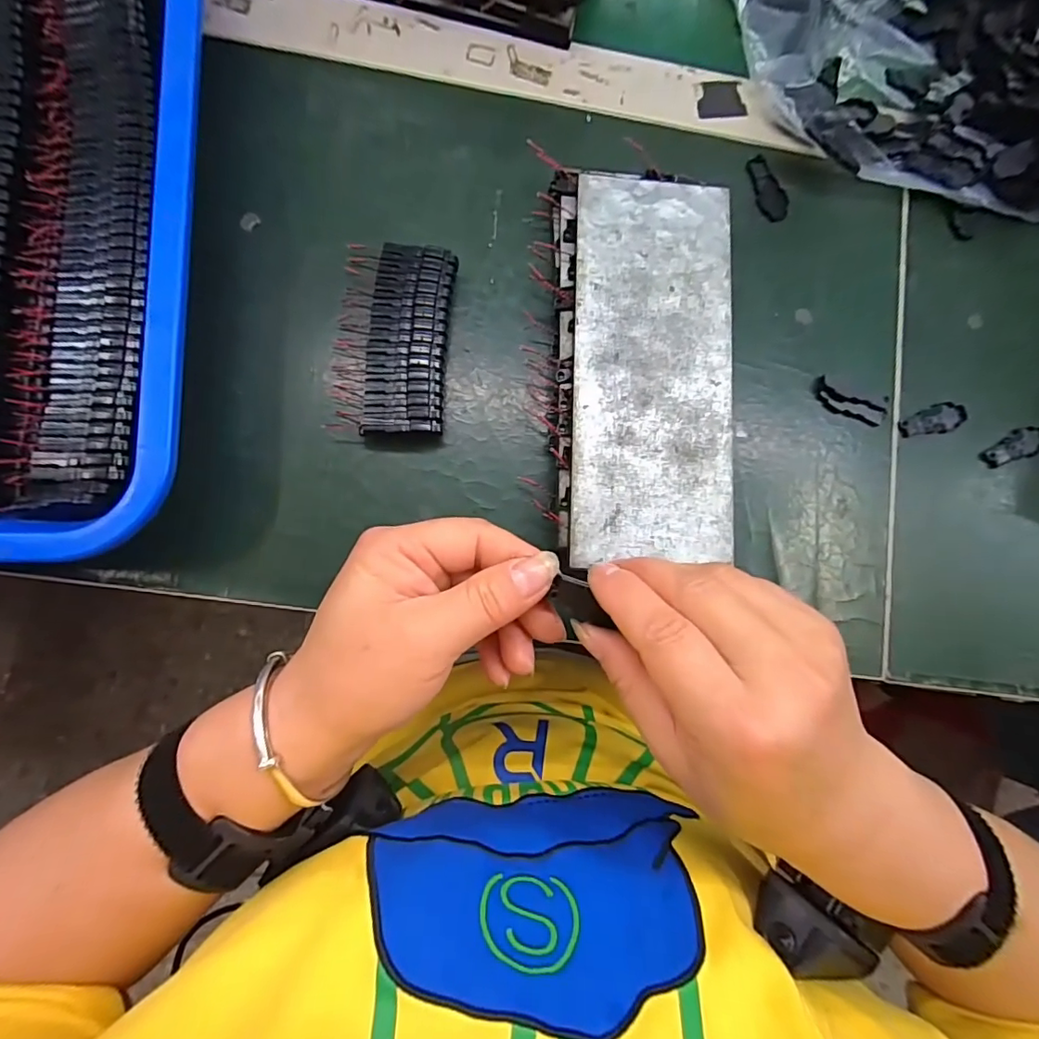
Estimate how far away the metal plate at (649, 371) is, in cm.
25.8
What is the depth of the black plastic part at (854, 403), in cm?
29.1
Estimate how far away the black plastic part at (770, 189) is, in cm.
30.2
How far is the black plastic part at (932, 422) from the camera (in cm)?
29.7
